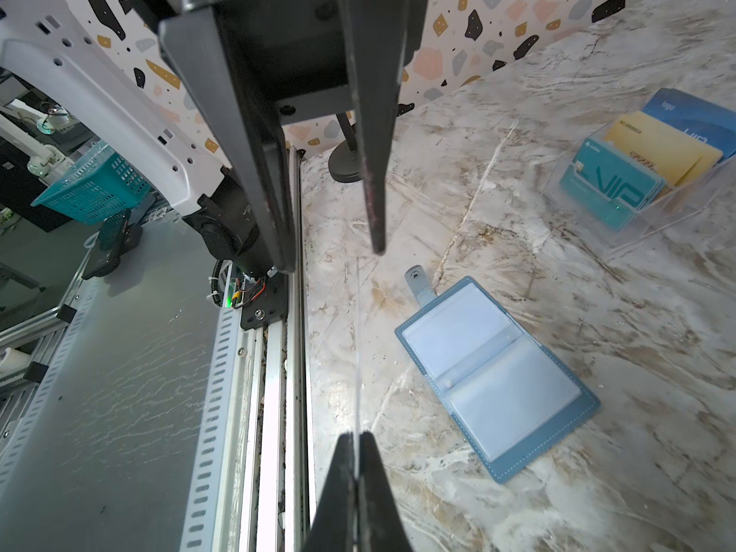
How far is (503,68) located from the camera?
558 mm

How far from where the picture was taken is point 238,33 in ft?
0.334

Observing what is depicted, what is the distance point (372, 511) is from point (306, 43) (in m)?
0.143

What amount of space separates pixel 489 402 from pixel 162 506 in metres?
0.358

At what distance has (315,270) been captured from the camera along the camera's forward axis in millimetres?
444

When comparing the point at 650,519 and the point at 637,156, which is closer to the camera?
the point at 650,519

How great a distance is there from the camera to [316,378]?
35.2cm

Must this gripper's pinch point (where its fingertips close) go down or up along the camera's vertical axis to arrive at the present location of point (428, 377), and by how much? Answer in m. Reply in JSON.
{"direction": "down", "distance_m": 0.043}

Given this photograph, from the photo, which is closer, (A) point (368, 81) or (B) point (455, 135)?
(A) point (368, 81)

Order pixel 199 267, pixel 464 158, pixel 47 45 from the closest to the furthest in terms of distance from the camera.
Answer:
pixel 47 45, pixel 464 158, pixel 199 267

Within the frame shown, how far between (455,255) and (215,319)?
0.355 m

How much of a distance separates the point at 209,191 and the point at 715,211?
0.516m

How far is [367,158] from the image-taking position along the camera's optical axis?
101 millimetres

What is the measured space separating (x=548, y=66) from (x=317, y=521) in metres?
0.660

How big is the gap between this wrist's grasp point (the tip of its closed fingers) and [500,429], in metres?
0.212

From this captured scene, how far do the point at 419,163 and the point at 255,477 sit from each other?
1.476 feet

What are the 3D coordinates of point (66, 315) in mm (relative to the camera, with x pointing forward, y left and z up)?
(595, 605, -75)

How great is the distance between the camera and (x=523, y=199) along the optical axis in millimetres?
390

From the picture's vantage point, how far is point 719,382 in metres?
0.241

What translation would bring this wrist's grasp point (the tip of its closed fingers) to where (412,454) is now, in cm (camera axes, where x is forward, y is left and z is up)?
(18.5, -4.2, -9.9)

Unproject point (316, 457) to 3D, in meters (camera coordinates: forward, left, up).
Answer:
(0.304, 0.051, -0.167)

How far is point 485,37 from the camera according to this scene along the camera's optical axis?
1.922 feet

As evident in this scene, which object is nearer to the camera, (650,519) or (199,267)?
(650,519)

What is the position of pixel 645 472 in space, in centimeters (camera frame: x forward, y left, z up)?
(22.7, -19.6, -13.0)

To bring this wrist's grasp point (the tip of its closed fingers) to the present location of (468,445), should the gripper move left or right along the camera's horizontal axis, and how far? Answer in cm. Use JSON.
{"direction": "right", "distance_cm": 8.9}

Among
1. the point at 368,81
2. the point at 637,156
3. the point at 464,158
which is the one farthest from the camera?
the point at 464,158

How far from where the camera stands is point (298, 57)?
0.125m
